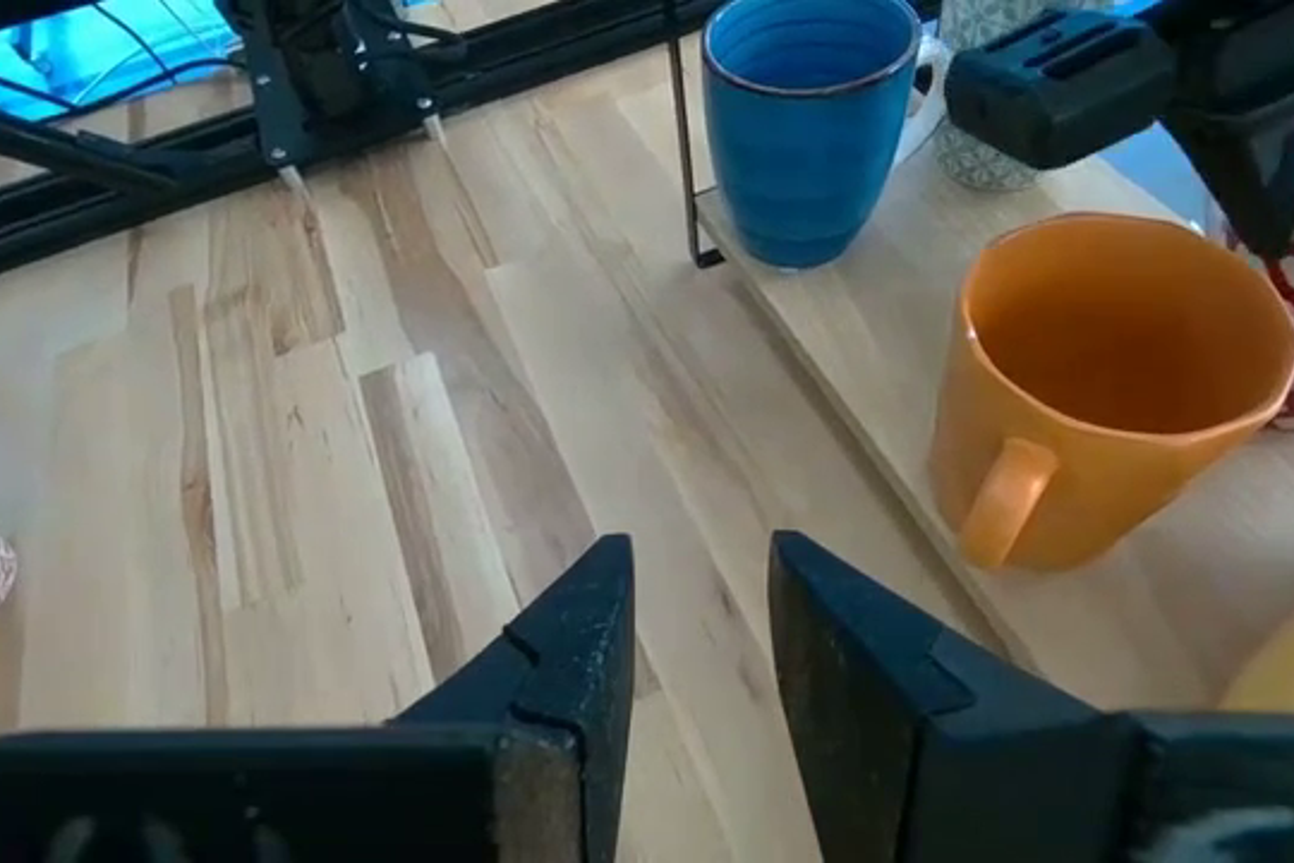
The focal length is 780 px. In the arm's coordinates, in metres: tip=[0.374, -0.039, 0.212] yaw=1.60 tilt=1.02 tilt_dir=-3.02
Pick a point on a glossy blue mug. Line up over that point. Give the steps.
Glossy blue mug: pixel (811, 58)
Where the gripper would land: (747, 849)
Error right in the picture ≈ 0.058 m
Error up in the picture ≈ 0.295 m
Picture right, in the arm's axes = (cos(yaw), sin(yaw)) = (cos(1.60), sin(1.60)) = (-0.029, 1.000)
Picture up, in the arm's axes = (-sin(yaw), cos(yaw)) = (-1.000, -0.029)
Move = error right * picture right + error up * picture up = 0.058 * (-0.029, 1.000) + 0.295 * (-1.000, -0.029) = (-0.297, 0.049) m
Target = tip + move = (0.374, -0.039) + (-0.297, 0.049) = (0.077, 0.010) m
Distance to move = sqrt((-0.297)^2 + 0.049^2) = 0.301 m
Already lined up (within 0.02 m)? 0.301 >= 0.02, so no
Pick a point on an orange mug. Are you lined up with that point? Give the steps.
Orange mug: pixel (1125, 355)
Where the gripper would land: (747, 849)
Error right in the picture ≈ 0.144 m
Error up in the picture ≈ 0.133 m
Picture right, in the arm's axes = (cos(yaw), sin(yaw)) = (cos(1.60), sin(1.60)) = (-0.029, 1.000)
Picture up, in the arm's axes = (-sin(yaw), cos(yaw)) = (-1.000, -0.029)
Move = error right * picture right + error up * picture up = 0.144 * (-0.029, 1.000) + 0.133 * (-1.000, -0.029) = (-0.137, 0.140) m
Target = tip + move = (0.374, -0.039) + (-0.137, 0.140) = (0.237, 0.101) m
Distance to move = sqrt((-0.137)^2 + 0.140^2) = 0.196 m
Lined up (within 0.02 m)? 0.196 >= 0.02, so no
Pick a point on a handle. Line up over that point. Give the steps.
Handle: pixel (1024, 468)
Where the gripper would land: (747, 849)
Error right in the picture ≈ 0.085 m
Error up in the picture ≈ 0.071 m
Picture right, in the arm's axes = (cos(yaw), sin(yaw)) = (cos(1.60), sin(1.60)) = (-0.029, 1.000)
Picture up, in the arm's axes = (-sin(yaw), cos(yaw)) = (-1.000, -0.029)
Move = error right * picture right + error up * picture up = 0.085 * (-0.029, 1.000) + 0.071 * (-1.000, -0.029) = (-0.073, 0.083) m
Target = tip + move = (0.374, -0.039) + (-0.073, 0.083) = (0.301, 0.044) m
Distance to move = sqrt((-0.073)^2 + 0.083^2) = 0.111 m
Already lined up (within 0.02 m)? 0.111 >= 0.02, so no
